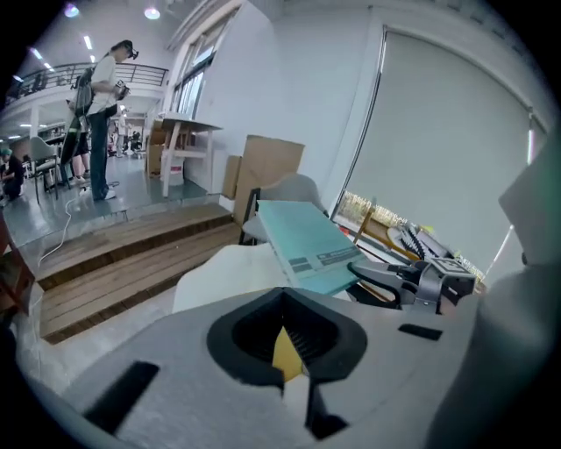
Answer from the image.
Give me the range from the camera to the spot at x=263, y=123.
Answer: 108.5 cm
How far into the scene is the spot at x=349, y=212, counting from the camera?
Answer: 116.7 cm
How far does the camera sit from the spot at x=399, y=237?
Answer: 58.4 cm
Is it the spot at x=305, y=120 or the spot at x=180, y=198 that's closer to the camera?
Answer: The spot at x=305, y=120
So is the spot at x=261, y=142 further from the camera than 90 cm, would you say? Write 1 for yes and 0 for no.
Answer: 1
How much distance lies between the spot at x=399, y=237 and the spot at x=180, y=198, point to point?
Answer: 182.6 cm
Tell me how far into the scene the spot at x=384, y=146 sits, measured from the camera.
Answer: 80.4 cm
